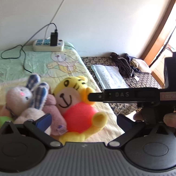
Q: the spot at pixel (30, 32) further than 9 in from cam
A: yes
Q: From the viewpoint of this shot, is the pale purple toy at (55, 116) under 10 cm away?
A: no
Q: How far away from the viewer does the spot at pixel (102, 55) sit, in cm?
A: roughly 81.0 cm
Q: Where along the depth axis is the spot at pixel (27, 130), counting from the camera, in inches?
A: roughly 3.0 in
